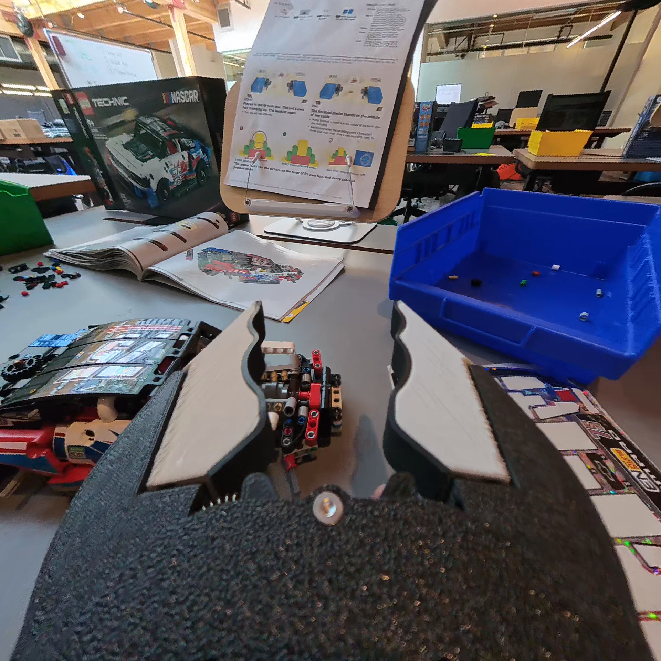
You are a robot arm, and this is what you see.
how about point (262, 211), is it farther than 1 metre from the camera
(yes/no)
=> No
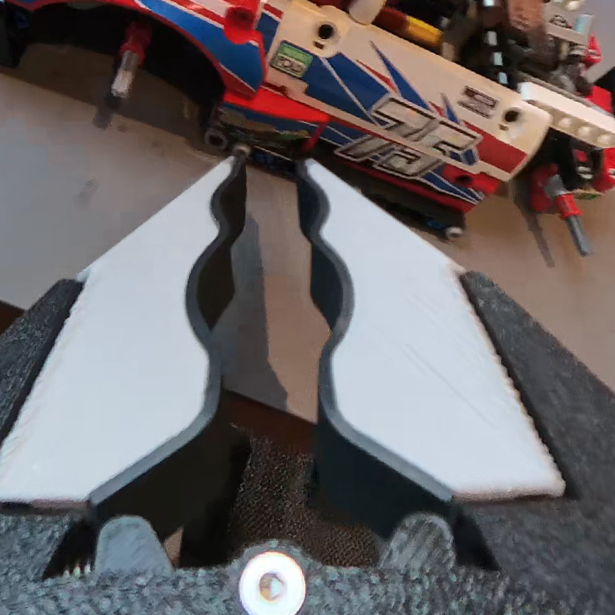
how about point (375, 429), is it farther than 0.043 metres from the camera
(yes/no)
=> Yes
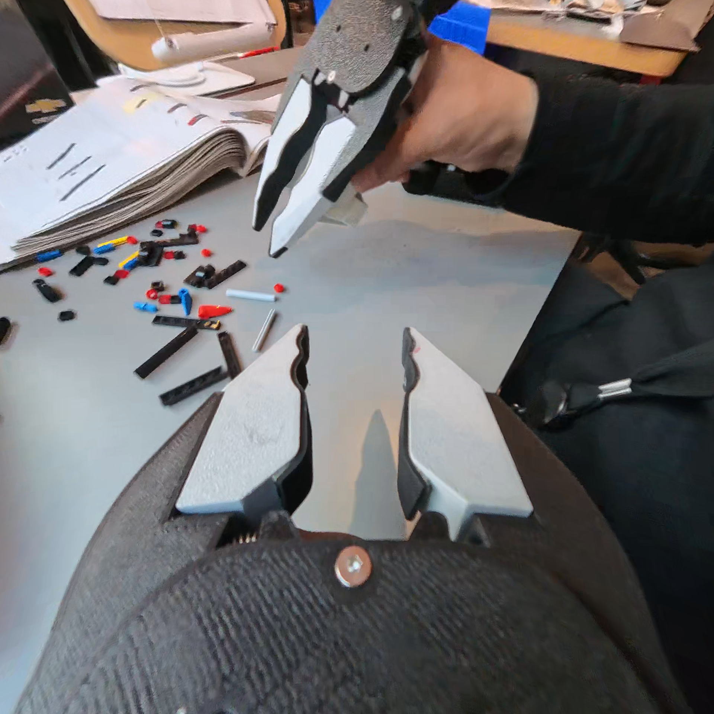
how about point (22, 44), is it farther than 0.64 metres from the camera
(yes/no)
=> No
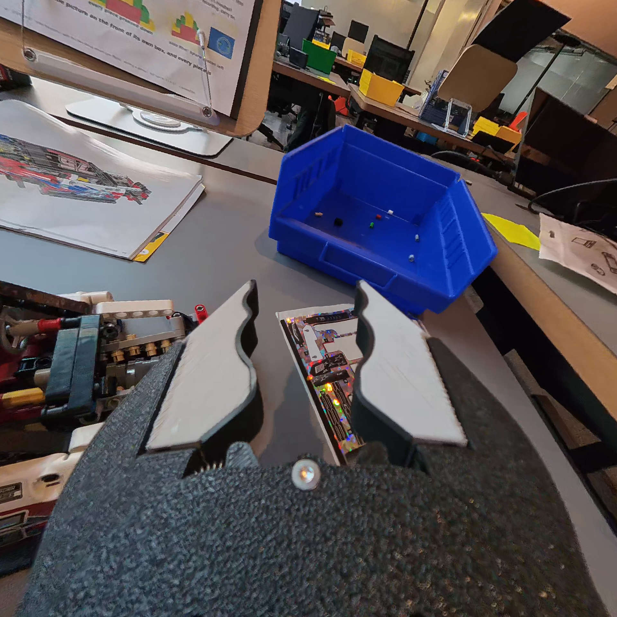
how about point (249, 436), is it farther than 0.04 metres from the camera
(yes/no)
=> Yes
